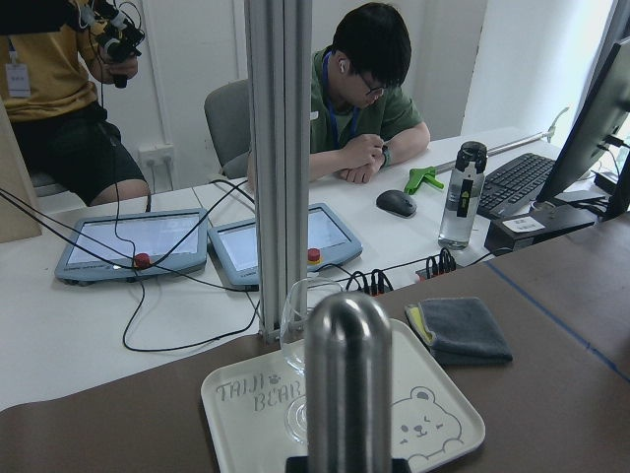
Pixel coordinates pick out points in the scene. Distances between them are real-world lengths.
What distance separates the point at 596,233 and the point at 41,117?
59.74 inches

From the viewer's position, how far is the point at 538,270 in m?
0.821

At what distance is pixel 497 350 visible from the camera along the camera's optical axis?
0.642 meters

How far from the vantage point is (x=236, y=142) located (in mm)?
1658

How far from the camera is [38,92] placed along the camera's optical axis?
54.21 inches

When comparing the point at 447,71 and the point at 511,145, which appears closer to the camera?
the point at 511,145

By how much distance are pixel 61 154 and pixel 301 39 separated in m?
1.182

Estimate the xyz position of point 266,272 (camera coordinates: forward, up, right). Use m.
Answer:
(0.597, -0.043, -0.064)

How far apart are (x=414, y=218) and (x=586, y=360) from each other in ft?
1.907

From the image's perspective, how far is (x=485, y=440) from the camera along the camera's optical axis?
544 mm

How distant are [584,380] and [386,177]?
33.19 inches

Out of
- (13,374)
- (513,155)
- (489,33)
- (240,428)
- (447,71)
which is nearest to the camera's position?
(240,428)

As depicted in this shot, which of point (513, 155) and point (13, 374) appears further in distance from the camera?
point (513, 155)

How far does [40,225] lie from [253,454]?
855 mm

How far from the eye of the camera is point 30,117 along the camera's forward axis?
1375mm

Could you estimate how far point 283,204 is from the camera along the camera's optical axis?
21.62 inches

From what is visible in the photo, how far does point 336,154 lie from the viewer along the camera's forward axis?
4.249ft

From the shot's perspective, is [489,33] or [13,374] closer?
[13,374]

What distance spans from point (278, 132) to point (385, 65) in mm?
882

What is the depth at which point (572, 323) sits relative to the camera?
0.712 meters

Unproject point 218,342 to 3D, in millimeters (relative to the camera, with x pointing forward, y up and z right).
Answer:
(811, -183, -173)

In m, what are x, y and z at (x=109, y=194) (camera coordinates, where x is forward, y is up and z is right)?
(1.266, 0.123, -0.569)

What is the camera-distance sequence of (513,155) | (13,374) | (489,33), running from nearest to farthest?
(13,374), (513,155), (489,33)
